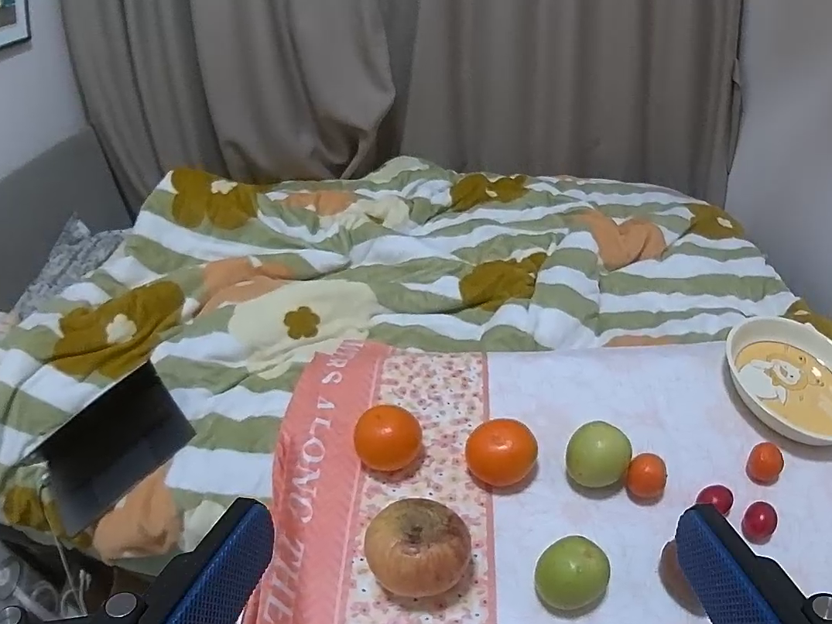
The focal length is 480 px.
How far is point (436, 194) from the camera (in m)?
1.19
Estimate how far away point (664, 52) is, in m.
1.19
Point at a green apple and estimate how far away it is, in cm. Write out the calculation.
Location: (598, 450)
Edge pixels: (599, 421), (599, 487)
Size in the image = 487 - 421 = 66 px
Real size: about 5.3 cm
Depth = focal length * real size / size in the image = 480 * 5.3 / 66 = 38.5 cm
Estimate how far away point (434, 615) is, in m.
0.30
